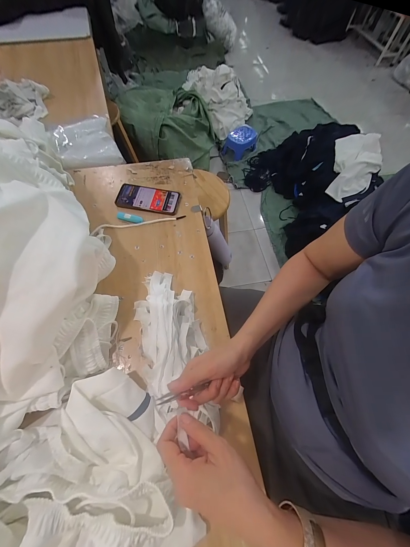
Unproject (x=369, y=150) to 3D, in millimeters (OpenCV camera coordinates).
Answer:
(982, -737, 1346)

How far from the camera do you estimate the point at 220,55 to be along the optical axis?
2.02 metres

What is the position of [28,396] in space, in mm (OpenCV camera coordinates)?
(-264, 184, 338)

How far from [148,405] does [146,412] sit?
1.1cm

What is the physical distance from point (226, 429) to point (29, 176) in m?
0.57

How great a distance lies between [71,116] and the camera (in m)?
0.85

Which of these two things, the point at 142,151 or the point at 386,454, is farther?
the point at 142,151

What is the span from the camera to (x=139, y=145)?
1.30m

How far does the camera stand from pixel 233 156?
1.75 metres

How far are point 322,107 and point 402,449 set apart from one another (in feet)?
8.26

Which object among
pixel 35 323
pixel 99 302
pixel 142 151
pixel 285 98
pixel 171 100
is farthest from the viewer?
pixel 285 98

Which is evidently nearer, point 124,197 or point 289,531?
point 289,531

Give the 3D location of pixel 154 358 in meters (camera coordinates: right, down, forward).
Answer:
(-0.091, 0.154, 0.406)

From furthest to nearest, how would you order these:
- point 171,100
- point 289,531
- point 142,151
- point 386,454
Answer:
point 171,100 → point 142,151 → point 289,531 → point 386,454

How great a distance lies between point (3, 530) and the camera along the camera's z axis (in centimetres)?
27.9

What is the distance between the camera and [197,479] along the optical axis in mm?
224

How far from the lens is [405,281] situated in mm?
199

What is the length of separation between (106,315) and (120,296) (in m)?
0.05

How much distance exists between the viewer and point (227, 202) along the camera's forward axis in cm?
89.5

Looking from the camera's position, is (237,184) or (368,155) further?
(237,184)

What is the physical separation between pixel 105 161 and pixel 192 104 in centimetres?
108.8

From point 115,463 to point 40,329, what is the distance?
9.41 inches

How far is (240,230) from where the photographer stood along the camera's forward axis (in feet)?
4.99
